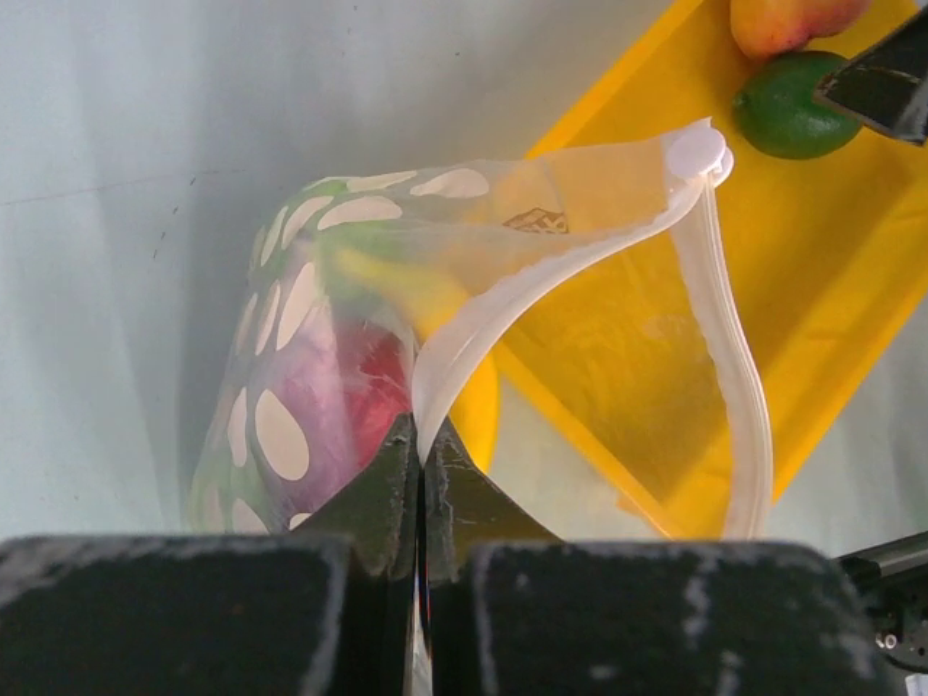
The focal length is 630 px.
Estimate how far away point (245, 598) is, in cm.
3.2
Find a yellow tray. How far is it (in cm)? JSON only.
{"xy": [848, 224], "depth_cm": 45.7}
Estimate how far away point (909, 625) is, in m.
0.453
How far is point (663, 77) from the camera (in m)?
0.420
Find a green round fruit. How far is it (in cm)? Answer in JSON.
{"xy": [792, 129], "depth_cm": 39.6}
